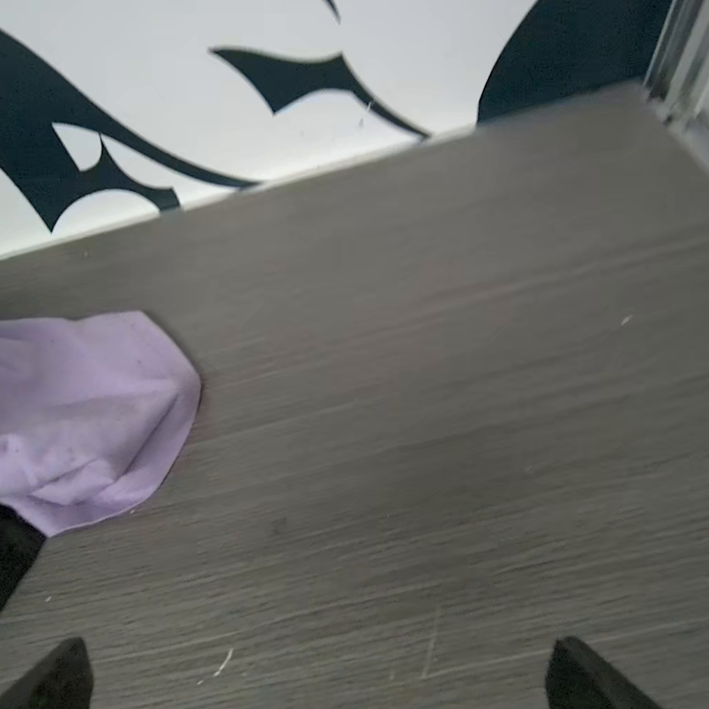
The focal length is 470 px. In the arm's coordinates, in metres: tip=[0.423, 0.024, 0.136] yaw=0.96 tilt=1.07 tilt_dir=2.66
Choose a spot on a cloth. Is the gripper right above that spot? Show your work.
Cloth: at (81, 380)
Where the gripper would land: (383, 694)
Offset right in the picture ≈ -0.169 m
Offset up in the picture ≈ 0.154 m
Picture right, in the arm's axes = (cos(yaw), sin(yaw)) = (cos(0.96), sin(0.96)) = (0.574, 0.819)
Picture up, in the arm's axes = (-sin(yaw), cos(yaw)) = (-0.819, 0.574)
Move = offset right * picture right + offset up * picture up = -0.169 * (0.574, 0.819) + 0.154 * (-0.819, 0.574) = (-0.223, -0.050) m
Target = tip + move = (0.423, 0.024) + (-0.223, -0.050) = (0.200, -0.026) m
Length of the move = sqrt((-0.223)^2 + (-0.050)^2) = 0.229 m
Lined up (within 0.02 m)? 0.229 >= 0.02, so no
